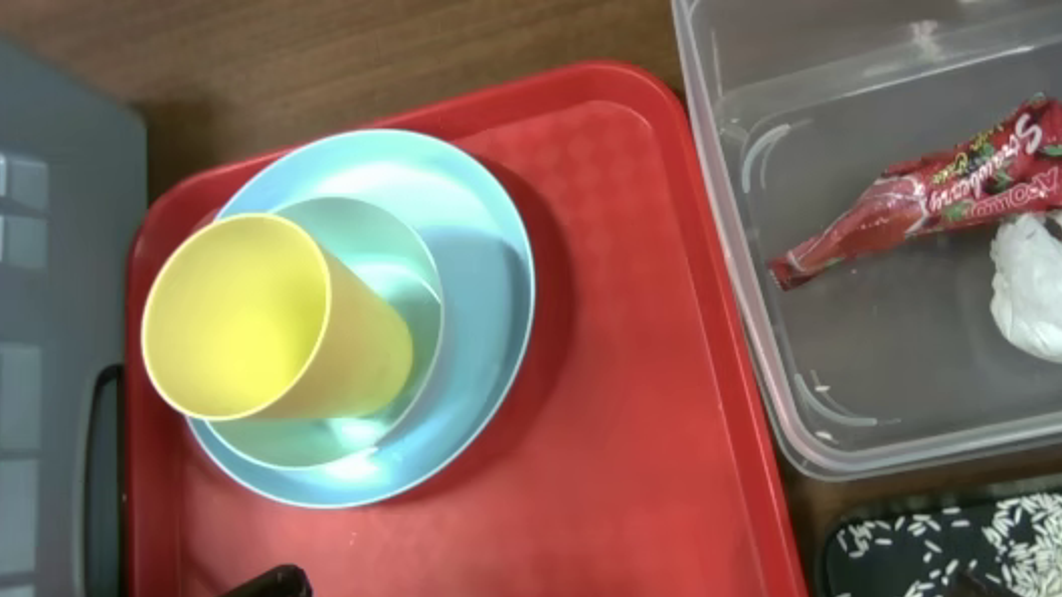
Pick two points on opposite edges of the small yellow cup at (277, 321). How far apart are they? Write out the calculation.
Real size ~ 7.1 cm
Edges: (277, 216), (277, 419)
Apparent size = 419 - 216 = 203 px
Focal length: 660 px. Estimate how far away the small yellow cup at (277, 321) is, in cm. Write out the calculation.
Distance = focal length * real size / apparent size = 660 * 7.1 / 203 = 23.1 cm
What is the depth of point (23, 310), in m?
0.285
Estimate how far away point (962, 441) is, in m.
0.180
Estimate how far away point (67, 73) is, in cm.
32.7
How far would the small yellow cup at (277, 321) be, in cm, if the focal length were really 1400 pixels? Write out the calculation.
Distance = focal length * real size / apparent size = 1400 * 7.1 / 203 = 49.0 cm
